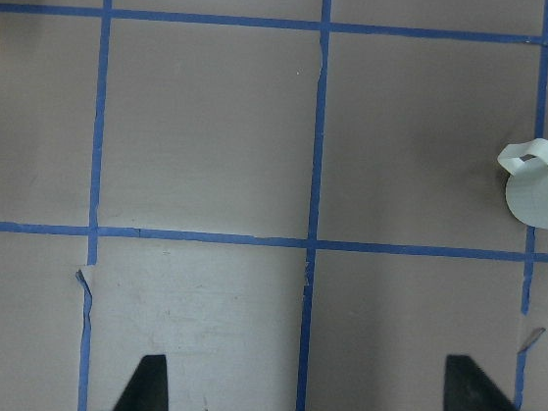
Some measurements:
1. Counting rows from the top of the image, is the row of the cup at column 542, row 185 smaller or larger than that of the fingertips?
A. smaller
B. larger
A
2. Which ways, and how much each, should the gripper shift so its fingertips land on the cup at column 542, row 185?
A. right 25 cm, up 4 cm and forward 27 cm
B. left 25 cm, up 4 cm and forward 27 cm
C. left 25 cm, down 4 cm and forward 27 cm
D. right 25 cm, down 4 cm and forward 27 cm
A
